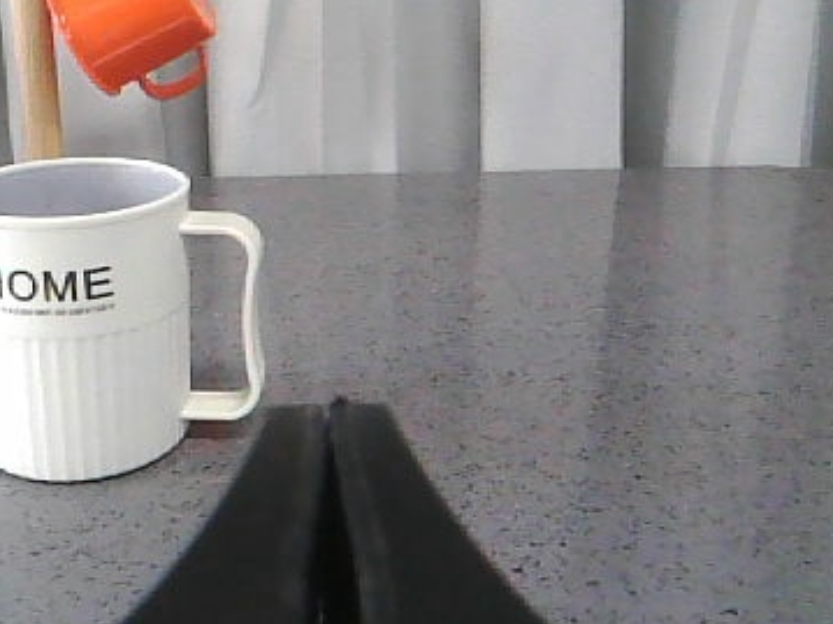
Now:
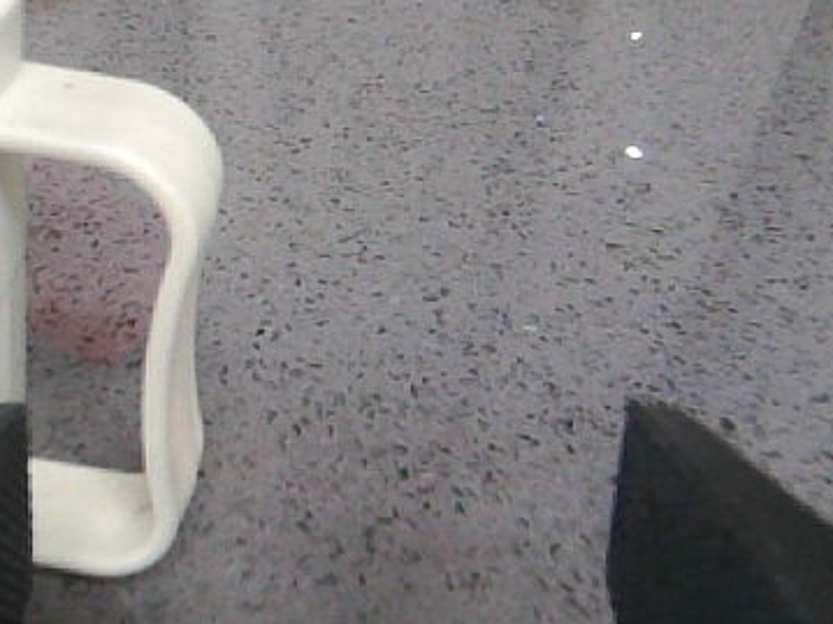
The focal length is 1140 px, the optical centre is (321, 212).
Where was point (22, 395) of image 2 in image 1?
[189, 358]
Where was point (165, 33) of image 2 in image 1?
[212, 259]
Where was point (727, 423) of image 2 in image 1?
[511, 372]
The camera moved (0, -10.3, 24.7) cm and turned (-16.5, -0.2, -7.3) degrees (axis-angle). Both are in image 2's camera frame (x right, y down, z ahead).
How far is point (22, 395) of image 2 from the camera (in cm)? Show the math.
In image 1: (189, 358)
Lens distortion: small
Without the rotation = (189, 358) rotated by (16.5, 0.2, 7.3) degrees = (196, 10)
Shift in y = 10 - 395 = -385 px
Pixels from centre = 10 - 212 = -202 px
Depth = (focal length * move down - pixels from centre * move ahead) / shift = (1140 * (-10.3) - (-202) * 24.7) / (-385) = (-11742 - (-4989.4)) / (-385) = -6752.6 / (-385) = 17.5 cm
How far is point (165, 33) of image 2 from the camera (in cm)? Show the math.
In image 1: (212, 259)
Lens distortion: small
Without the rotation = (212, 259) rotated by (16.5, 0.2, 7.3) degrees = (229, -89)
Shift in y = -89 - 33 = -122 px
Pixels from centre = -89 - 212 = -301 px
Depth = (focal length * move down - pixels from centre * move ahead) / shift = (1140 * (-10.3) - (-301) * 24.7) / (-122) = (-11742 - (-7434.7)) / (-122) = -4307.3 / (-122) = 35.3 cm
